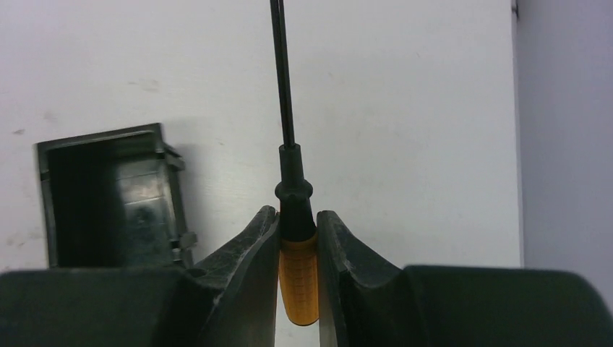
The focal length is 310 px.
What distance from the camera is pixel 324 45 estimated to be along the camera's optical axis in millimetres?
427

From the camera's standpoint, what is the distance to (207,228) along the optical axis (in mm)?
382

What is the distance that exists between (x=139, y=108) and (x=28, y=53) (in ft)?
0.484

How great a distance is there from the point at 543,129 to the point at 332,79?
29.5cm

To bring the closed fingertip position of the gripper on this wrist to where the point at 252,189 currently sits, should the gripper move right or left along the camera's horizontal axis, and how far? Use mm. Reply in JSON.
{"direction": "left", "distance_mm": 61}

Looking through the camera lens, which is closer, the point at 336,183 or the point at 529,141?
the point at 336,183

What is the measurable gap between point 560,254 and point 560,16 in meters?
0.310

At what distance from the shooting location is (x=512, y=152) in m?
0.438

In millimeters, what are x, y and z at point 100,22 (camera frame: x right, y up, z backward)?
(-259, 192, -395)

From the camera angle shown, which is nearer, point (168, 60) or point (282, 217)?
point (282, 217)

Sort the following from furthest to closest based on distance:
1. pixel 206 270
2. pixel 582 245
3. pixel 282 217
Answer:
1. pixel 582 245
2. pixel 282 217
3. pixel 206 270

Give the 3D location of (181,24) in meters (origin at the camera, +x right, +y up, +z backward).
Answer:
(-0.161, 0.194, -0.407)

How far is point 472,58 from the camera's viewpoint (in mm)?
449

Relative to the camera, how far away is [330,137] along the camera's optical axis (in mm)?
412

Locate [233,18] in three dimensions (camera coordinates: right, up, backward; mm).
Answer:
(-95, 207, -417)

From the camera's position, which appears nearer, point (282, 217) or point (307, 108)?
point (282, 217)

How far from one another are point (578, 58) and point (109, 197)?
594 millimetres

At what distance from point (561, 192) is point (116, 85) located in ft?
1.896

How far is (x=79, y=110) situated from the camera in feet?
1.244

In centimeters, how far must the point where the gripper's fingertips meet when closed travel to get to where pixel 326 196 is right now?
25.5

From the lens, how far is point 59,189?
12.36 inches

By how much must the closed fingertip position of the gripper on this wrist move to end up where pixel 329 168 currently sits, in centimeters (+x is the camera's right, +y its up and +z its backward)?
(3.6, 2.4, -25.8)

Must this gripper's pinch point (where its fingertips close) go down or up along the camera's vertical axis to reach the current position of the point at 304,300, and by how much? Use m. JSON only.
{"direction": "down", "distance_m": 0.038}

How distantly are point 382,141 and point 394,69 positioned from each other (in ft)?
0.341

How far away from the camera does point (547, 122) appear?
0.417m

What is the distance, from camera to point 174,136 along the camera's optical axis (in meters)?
0.390

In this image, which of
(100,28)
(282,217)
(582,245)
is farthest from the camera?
(100,28)
